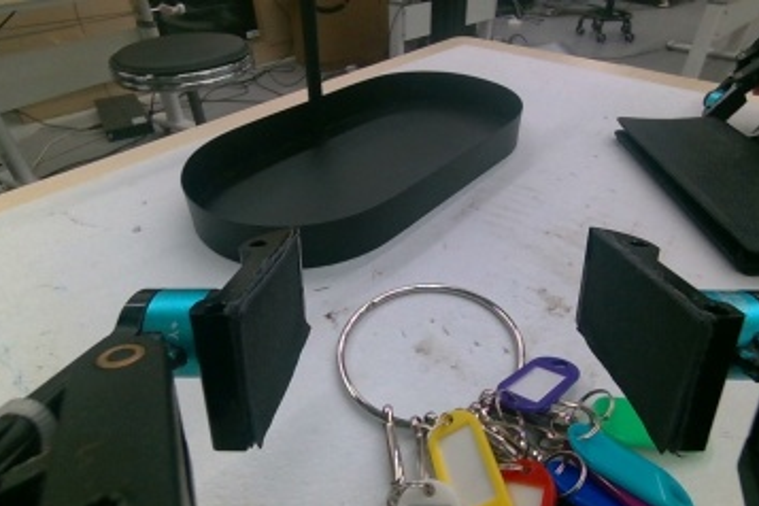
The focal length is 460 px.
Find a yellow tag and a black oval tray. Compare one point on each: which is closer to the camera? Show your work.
Yellow tag: pixel (462, 458), depth ≈ 16.2 cm
Black oval tray: pixel (336, 169), depth ≈ 36.0 cm
Compare the depths: 16.2 < 36.0
Answer: yellow tag
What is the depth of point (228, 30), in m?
2.580
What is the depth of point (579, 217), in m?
0.308
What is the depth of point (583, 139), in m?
0.402
